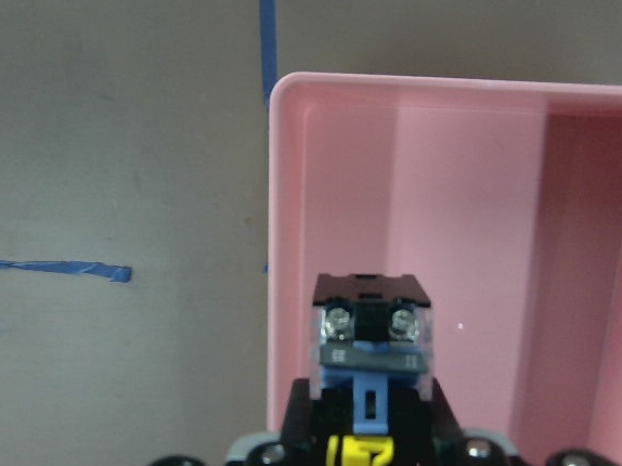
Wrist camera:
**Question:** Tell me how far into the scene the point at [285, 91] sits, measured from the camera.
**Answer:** 23.0 centimeters

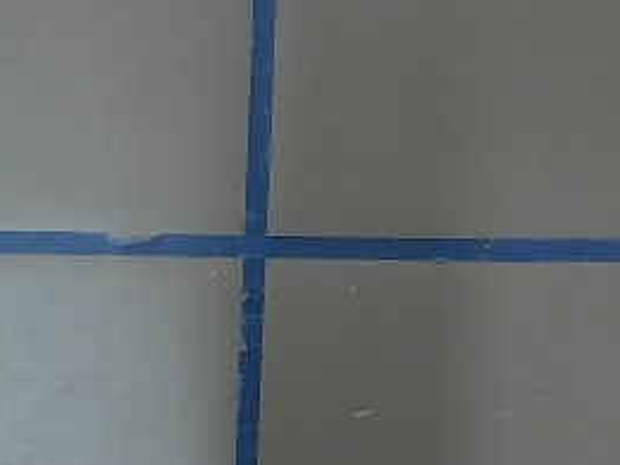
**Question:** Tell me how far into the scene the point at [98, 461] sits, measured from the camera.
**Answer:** 48.3 centimeters

